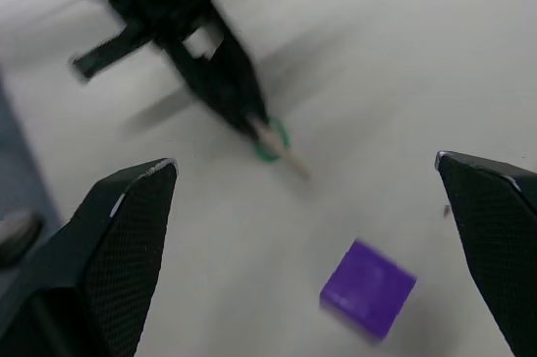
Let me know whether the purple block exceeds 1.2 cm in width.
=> Yes.
